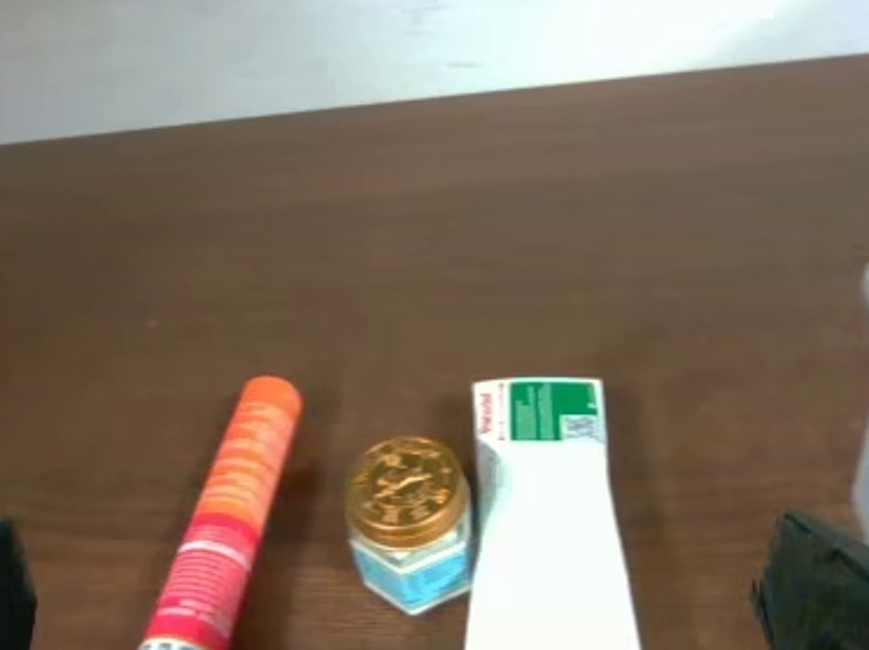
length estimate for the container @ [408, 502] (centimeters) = 6.0
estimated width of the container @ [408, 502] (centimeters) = 3.9
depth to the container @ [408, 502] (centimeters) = 24.3
